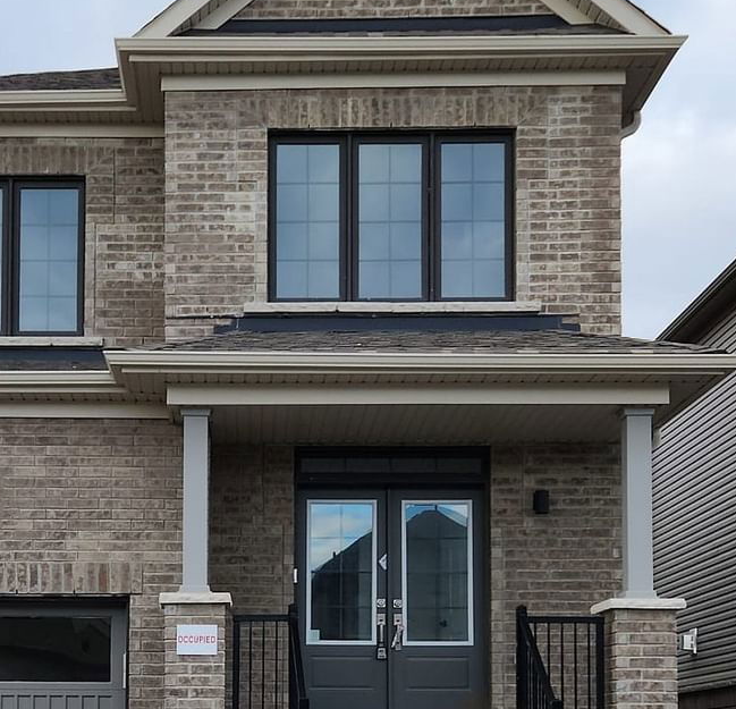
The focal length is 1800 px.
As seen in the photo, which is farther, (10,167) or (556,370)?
(10,167)

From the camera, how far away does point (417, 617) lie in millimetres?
14204

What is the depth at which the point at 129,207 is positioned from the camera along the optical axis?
15.3 metres

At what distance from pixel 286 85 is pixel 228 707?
5029mm

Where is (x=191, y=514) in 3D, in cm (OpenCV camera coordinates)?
(-129, 117, 1306)

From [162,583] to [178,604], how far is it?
3.11ft

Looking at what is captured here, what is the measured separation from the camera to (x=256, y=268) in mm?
14412

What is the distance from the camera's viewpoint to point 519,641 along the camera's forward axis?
13.4m

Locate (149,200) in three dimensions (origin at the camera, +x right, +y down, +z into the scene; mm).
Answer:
(-1865, -1315, 15328)

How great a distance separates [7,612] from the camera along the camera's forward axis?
13775 mm

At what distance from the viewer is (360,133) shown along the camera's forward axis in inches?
581

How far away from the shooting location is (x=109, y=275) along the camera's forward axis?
15.2 m

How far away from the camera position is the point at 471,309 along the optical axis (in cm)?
1440

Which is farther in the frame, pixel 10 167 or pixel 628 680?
pixel 10 167

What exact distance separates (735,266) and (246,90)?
393 inches

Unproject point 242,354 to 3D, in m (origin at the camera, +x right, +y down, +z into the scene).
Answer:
(-0.90, 0.00, 12.80)

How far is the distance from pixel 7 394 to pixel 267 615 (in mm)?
2650

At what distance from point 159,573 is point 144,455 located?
3.01ft

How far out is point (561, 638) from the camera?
44.2ft

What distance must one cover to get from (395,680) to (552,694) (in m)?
1.68
